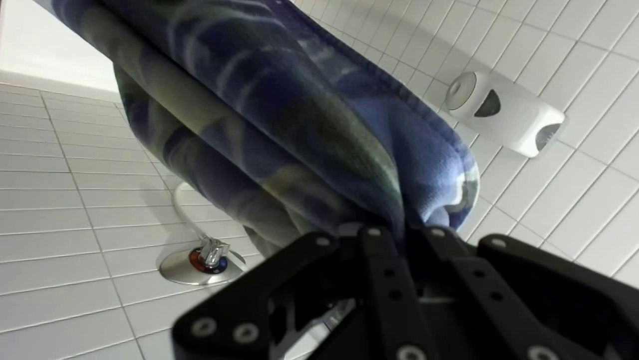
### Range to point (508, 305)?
I'd say 85 mm.

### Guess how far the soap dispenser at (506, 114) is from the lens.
Roughly 908 mm from the viewpoint.

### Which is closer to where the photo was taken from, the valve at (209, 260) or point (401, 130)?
Point (401, 130) is closest.

